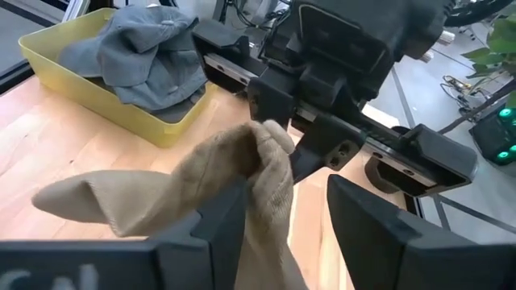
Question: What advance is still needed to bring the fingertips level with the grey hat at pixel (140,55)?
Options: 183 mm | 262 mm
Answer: 262 mm

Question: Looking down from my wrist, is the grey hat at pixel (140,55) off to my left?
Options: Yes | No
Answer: Yes

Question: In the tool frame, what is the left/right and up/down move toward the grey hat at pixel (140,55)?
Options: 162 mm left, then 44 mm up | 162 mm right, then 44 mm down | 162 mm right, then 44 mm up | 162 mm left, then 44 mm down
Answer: 162 mm left, then 44 mm up

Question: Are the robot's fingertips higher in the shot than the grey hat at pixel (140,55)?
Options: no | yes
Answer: no

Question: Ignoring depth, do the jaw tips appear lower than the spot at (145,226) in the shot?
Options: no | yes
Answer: no

